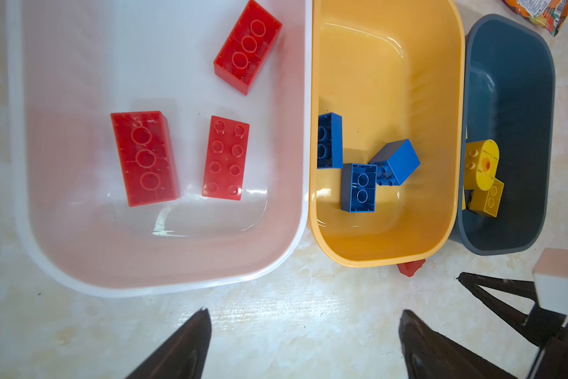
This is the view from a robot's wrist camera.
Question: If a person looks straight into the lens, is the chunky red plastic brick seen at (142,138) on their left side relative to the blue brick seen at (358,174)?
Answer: no

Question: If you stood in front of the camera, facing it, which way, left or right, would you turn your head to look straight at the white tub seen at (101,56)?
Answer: right

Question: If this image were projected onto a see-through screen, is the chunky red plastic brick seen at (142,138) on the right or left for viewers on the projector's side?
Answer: left

